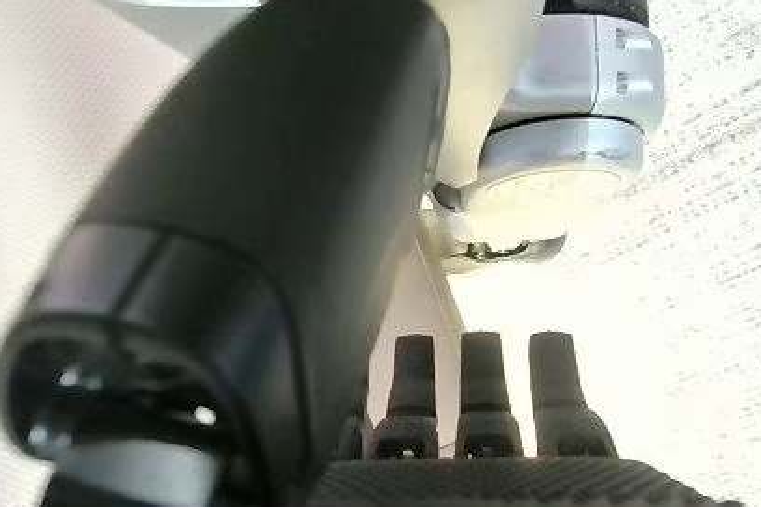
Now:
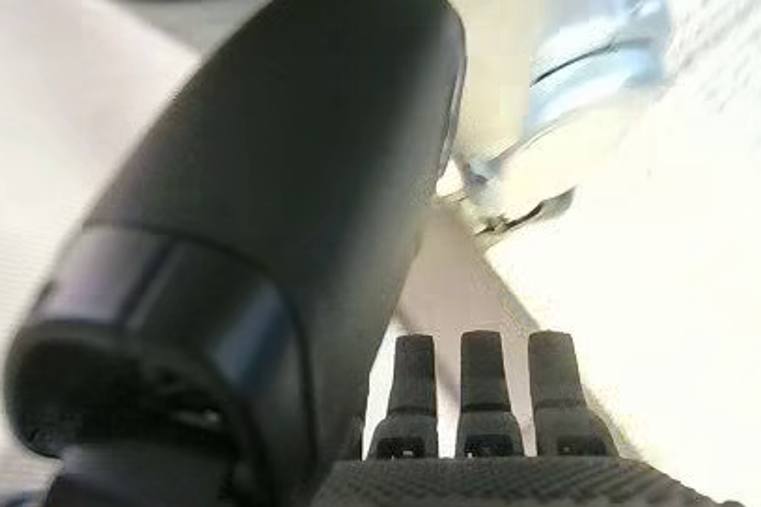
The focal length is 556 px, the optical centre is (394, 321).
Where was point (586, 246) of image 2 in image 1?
[558, 297]
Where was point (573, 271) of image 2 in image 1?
[539, 317]
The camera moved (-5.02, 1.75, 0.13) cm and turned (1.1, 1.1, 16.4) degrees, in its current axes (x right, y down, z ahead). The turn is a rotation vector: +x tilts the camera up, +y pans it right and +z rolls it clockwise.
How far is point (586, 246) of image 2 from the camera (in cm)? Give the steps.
Same point in image 1: (558, 297)
Lens distortion: small
Corrected for the turn = (558, 297) rotated by (-1.1, -1.1, -16.4) degrees = (535, 264)
Parallax in x = 535 - 586 = -51 px
Pixels from centre = 535 - 394 = 141 px
Depth = (focal length * move right - pixels from centre * move ahead) / parallax = (556 * (-5.02) - 141 * 0.13) / (-51) = (-2791.12 - 18.33) / (-51) = -2809.45 / (-51) = 55.1 cm
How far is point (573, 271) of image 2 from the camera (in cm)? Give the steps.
Same point in image 1: (539, 317)
Lens distortion: small
Corrected for the turn = (539, 317) rotated by (-1.1, -1.1, -16.4) degrees = (522, 288)
Parallax in x = 522 - 573 = -51 px
Pixels from centre = 522 - 394 = 128 px
Depth = (focal length * move right - pixels from centre * move ahead) / parallax = (556 * (-5.02) - 128 * 0.13) / (-51) = (-2791.12 - 16.64) / (-51) = -2807.76 / (-51) = 55.1 cm
